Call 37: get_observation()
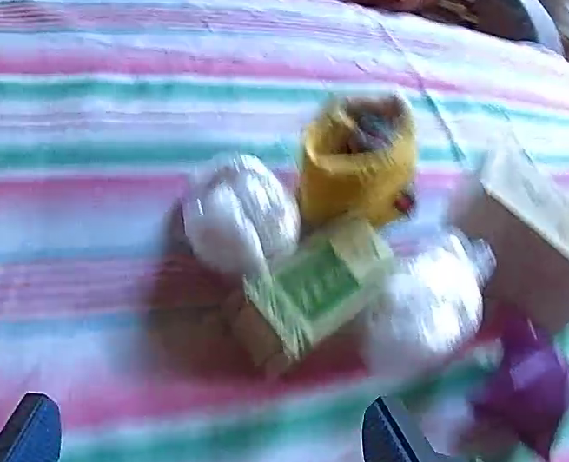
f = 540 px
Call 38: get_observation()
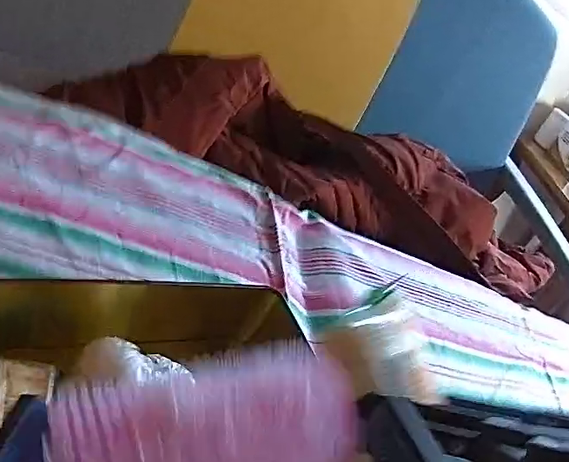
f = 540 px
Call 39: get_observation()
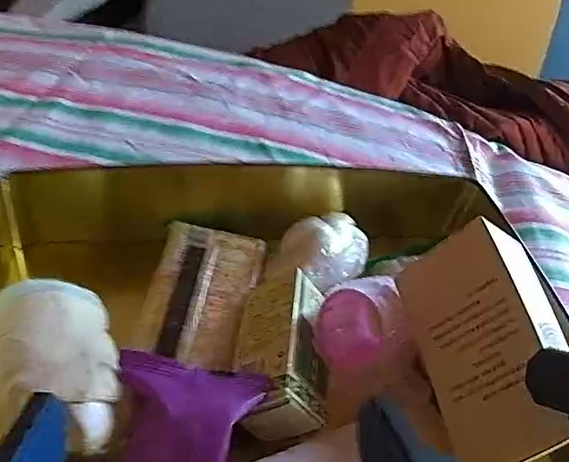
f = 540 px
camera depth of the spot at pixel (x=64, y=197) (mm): 259
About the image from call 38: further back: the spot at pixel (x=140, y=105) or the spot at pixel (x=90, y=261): spot at pixel (x=140, y=105)
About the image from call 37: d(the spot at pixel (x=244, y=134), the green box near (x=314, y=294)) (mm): 110
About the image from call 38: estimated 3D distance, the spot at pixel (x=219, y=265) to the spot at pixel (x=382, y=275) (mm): 174
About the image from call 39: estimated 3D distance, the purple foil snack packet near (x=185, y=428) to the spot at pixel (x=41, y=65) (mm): 379
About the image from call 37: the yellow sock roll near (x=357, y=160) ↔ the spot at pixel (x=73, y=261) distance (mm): 118
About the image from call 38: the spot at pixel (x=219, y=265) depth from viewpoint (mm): 380
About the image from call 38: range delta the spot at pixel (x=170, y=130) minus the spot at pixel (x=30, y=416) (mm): 425
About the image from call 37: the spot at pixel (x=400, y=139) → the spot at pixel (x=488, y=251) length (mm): 69
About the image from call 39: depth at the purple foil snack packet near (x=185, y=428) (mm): 174
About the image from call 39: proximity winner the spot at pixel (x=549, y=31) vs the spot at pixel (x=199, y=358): spot at pixel (x=199, y=358)
